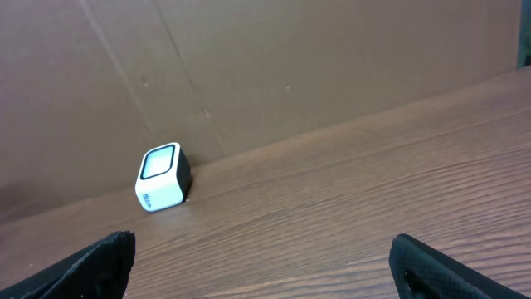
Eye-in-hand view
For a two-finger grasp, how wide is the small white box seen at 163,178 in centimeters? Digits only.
11.2
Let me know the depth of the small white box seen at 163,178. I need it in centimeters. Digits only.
51.3
